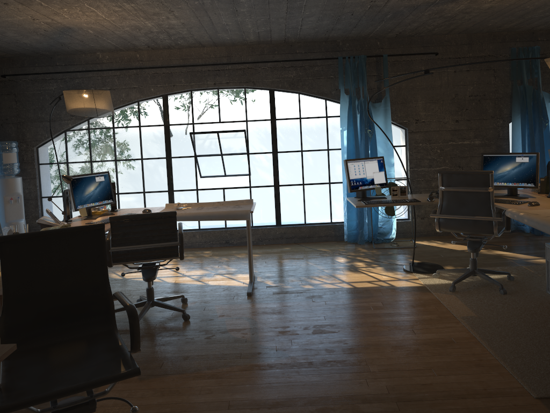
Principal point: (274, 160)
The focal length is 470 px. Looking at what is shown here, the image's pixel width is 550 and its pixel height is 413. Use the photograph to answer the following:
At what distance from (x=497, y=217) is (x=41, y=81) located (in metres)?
5.36

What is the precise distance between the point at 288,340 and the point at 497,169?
8.01 ft

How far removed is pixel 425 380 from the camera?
261 centimetres

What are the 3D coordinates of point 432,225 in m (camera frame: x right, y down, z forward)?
(1.99, 0.82, 6.01)

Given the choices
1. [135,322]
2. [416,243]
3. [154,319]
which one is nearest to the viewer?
[135,322]

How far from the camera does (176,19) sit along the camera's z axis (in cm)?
447

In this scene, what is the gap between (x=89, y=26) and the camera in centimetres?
454

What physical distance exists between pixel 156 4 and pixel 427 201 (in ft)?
9.39

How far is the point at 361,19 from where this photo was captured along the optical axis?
4847 millimetres

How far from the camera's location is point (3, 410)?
166 cm

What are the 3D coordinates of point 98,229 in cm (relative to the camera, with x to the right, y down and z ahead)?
(-83, 33, 224)

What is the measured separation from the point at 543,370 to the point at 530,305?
1051mm

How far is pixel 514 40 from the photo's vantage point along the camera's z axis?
5.88 metres

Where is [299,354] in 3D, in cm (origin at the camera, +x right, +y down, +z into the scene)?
(15, 122, 299)

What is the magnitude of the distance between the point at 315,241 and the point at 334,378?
3.36 metres

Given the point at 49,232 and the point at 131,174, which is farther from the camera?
the point at 131,174

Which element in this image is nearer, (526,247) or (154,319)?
(154,319)

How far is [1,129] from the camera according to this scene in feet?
19.6

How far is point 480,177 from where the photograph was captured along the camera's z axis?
12.7ft

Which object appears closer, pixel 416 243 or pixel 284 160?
pixel 416 243

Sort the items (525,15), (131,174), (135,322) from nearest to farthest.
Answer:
(135,322) < (525,15) < (131,174)

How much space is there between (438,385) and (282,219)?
14.4 metres

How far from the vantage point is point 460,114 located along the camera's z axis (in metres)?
5.93
